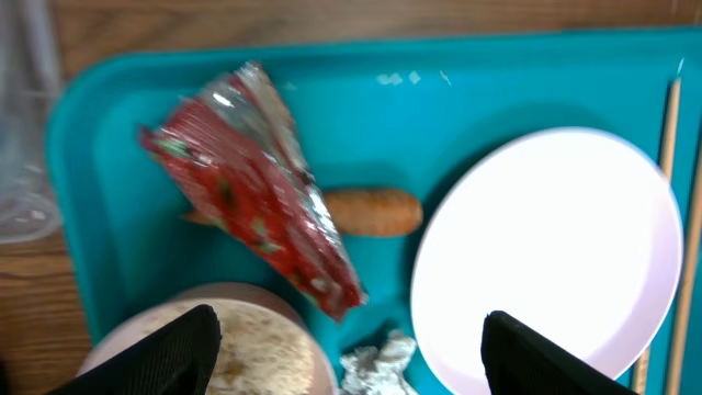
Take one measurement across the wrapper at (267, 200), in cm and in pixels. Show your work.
Physical span ≈ 11.8 cm
Edge pixels: (195, 97), (345, 312)
Span in pixels = √((345 - 195)² + (312 - 97)²) = 262 px
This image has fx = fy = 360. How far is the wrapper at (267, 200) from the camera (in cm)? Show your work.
Depth = focal length × physical span / span in pixels = 360 × 11.8 / 262 = 16.2 cm
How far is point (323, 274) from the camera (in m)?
0.162
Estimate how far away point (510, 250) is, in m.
0.229
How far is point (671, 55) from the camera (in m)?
0.224
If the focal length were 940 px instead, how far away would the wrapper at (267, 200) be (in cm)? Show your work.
Depth = focal length × physical span / span in pixels = 940 × 11.8 / 262 = 42.3 cm
